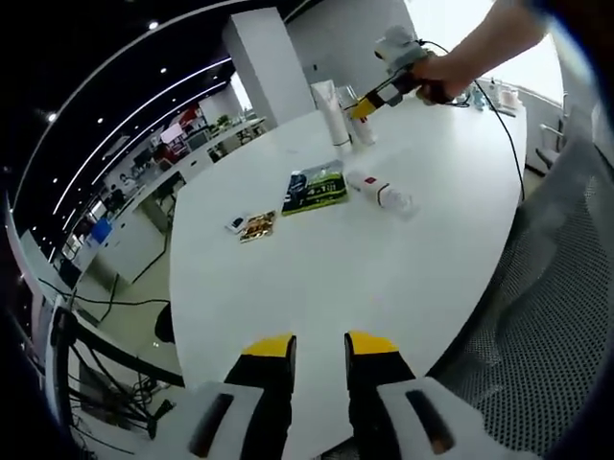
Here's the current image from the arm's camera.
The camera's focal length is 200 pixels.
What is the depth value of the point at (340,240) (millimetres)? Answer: approximately 262mm
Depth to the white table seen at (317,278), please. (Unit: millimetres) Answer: approximately 231mm
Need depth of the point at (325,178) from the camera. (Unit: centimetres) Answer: approximately 37.9cm
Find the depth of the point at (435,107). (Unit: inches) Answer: approximately 24.8in
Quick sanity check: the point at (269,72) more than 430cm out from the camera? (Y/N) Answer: N
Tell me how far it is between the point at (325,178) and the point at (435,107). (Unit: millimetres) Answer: approximately 731mm
